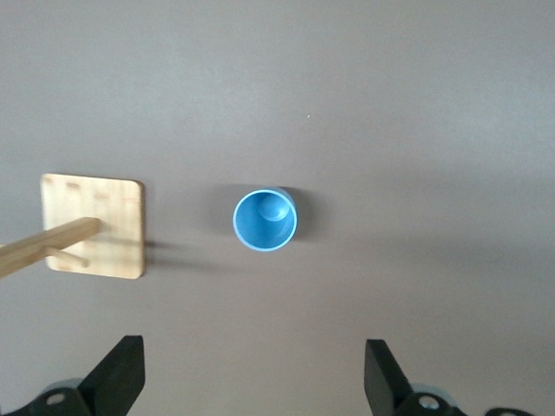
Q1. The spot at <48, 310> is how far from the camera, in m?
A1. 0.640m

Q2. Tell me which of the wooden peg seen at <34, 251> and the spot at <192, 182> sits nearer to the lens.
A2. the wooden peg seen at <34, 251>

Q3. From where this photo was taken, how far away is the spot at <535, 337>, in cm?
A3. 56.8cm

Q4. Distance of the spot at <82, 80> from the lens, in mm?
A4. 559mm

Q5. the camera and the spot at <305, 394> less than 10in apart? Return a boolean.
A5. false

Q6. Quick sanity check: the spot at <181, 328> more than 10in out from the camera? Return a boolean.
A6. true

